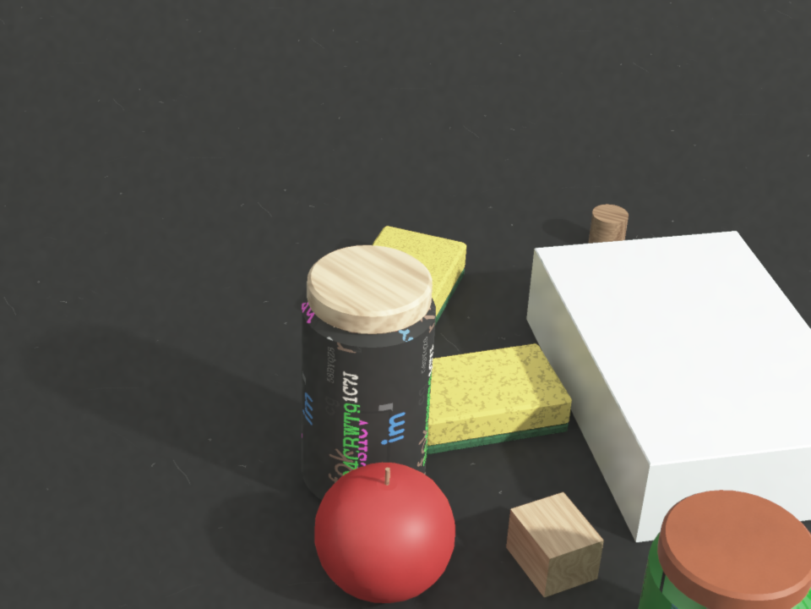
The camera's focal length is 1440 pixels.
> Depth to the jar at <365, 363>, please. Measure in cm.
76.9
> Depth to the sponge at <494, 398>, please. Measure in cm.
88.8
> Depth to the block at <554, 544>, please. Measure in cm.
78.1
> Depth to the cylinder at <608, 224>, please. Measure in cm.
105.6
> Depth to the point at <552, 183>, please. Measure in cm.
116.1
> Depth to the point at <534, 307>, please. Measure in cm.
98.2
